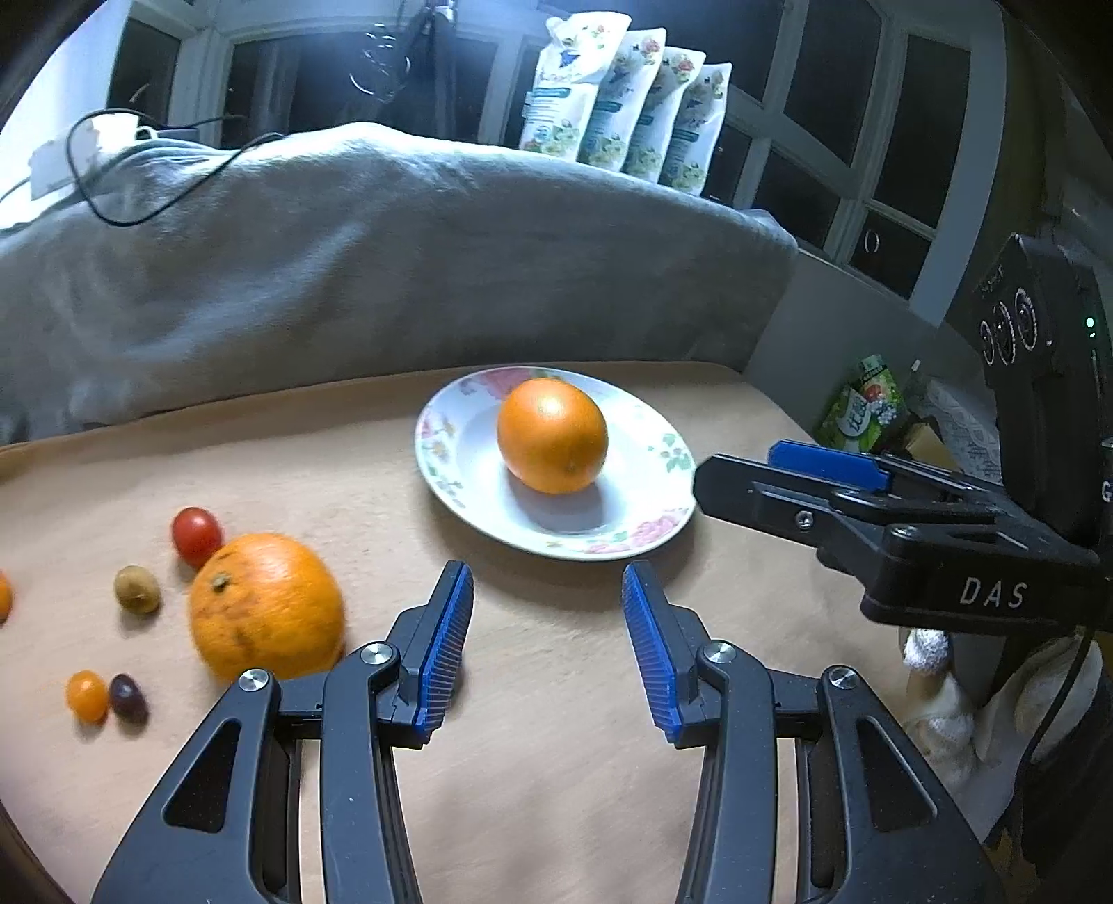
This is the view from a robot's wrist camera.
Before the grasp: does the large orange at (550, 425) fit within a 2.6 centimeters grip aperture?

No.

